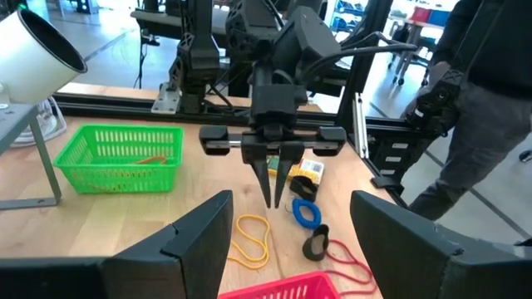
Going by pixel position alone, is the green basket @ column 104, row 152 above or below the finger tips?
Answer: The green basket @ column 104, row 152 appears above the finger tips in the shot.
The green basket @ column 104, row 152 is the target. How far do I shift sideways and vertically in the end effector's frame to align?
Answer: You'd move 28.0 centimeters left and 9.4 centimeters down.
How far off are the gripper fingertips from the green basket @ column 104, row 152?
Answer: The green basket is 43.1 centimeters away.
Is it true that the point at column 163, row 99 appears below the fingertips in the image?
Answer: No.
